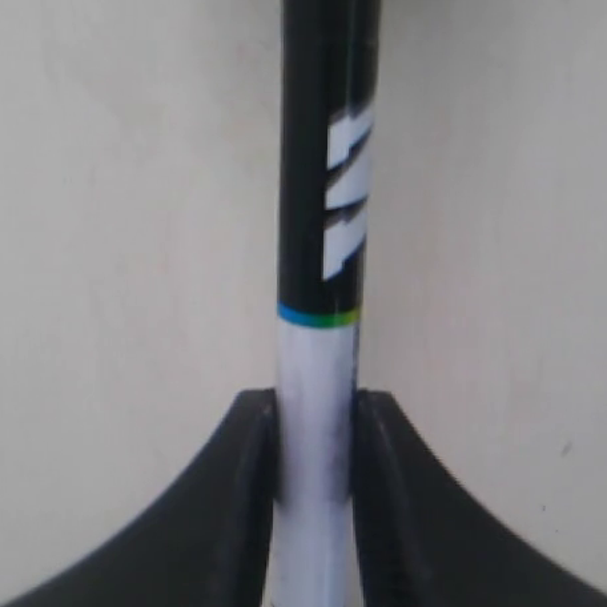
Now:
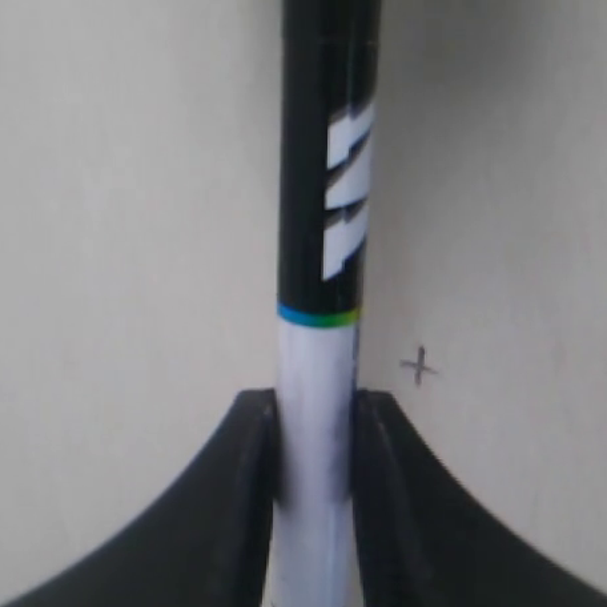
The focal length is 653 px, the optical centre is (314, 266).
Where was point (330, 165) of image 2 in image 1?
moved
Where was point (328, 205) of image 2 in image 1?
moved
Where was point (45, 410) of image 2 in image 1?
out of view
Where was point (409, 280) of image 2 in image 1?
out of view
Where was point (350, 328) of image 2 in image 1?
moved
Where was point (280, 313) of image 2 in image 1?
moved
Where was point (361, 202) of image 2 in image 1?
moved
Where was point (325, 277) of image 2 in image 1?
moved
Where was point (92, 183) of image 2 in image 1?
out of view
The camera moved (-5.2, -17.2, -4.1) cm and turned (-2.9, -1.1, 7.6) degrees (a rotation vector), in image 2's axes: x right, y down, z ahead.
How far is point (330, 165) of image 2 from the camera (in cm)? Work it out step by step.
Same point in image 1: it moved, so can't triangulate
Estimated depth ≈ 9.0 cm
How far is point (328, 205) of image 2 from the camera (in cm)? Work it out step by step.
Same point in image 1: it moved, so can't triangulate
Estimated depth ≈ 9.1 cm
